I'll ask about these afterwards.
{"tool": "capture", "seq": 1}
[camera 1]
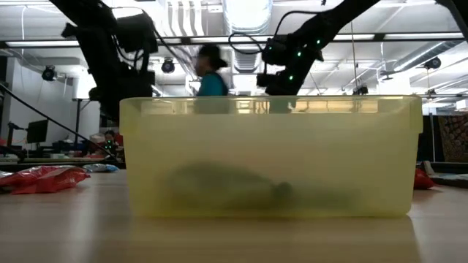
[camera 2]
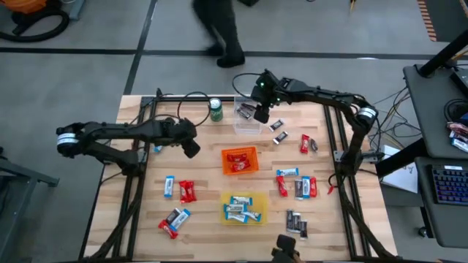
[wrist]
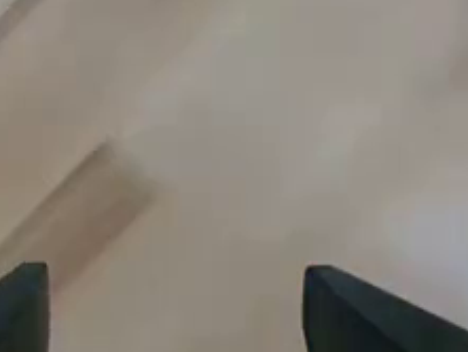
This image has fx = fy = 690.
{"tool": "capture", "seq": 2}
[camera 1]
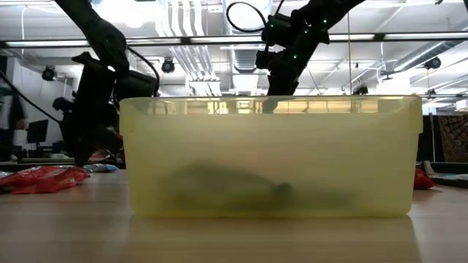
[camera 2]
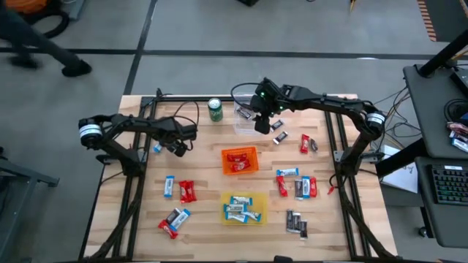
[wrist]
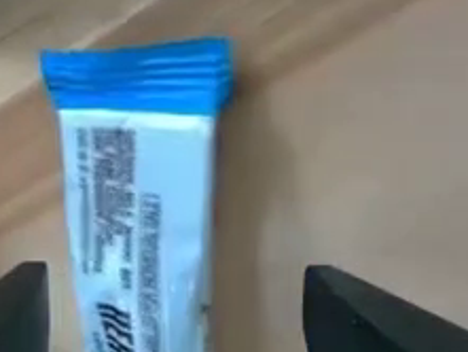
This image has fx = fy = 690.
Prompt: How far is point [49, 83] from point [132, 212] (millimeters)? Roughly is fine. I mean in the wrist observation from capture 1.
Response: Approx. 45 millimeters

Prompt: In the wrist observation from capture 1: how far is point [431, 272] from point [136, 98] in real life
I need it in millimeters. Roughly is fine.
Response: Approx. 91 millimeters

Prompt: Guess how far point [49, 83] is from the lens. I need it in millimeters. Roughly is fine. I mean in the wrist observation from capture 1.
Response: Approx. 193 millimeters

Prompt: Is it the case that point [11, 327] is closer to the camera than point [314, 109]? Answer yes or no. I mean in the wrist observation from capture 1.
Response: Yes

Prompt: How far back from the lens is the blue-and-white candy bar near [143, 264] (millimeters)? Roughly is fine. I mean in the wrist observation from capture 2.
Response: Approx. 125 millimeters

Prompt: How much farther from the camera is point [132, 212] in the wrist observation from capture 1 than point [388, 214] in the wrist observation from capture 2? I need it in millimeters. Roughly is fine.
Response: 69 millimeters

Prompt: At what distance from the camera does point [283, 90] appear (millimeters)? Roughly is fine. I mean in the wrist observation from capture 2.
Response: Approx. 121 millimeters

